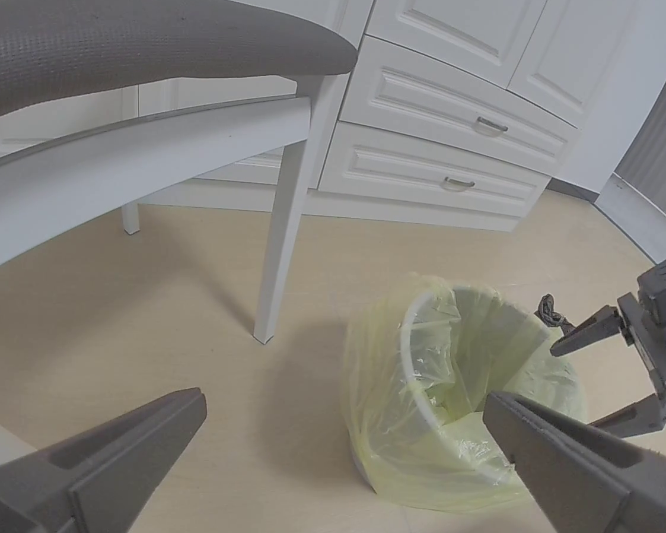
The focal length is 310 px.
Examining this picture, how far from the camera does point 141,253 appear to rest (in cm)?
55.1

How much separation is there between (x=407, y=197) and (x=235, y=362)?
606mm

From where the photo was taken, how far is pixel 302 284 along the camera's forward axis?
617mm

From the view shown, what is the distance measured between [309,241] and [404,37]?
0.488 metres

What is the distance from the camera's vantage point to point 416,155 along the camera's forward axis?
0.719m

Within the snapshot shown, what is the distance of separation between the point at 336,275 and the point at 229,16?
0.569 meters

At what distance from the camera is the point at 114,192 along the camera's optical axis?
130mm

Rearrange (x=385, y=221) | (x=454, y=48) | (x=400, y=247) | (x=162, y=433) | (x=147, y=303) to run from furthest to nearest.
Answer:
(x=385, y=221) → (x=400, y=247) → (x=454, y=48) → (x=147, y=303) → (x=162, y=433)

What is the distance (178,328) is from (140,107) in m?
0.421

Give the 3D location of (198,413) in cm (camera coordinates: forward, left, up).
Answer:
(9.1, 4.3, -4.8)

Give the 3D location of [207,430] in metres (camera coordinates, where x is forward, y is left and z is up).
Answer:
(0.373, 0.168, -0.222)

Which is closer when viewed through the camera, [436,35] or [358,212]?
[436,35]

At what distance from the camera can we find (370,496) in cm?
36.2

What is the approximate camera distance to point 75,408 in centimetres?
32.5

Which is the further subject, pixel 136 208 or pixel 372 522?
pixel 136 208

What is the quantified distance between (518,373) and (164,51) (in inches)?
17.26

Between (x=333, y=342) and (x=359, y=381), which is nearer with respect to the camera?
(x=359, y=381)

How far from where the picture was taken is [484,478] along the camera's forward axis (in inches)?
7.63

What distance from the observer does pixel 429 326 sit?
0.320 m

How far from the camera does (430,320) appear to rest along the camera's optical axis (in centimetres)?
32.0

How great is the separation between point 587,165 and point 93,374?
2642 millimetres

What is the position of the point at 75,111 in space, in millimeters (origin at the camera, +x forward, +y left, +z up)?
(445, 504, 289)

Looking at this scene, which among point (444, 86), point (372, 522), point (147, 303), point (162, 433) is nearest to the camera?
point (162, 433)
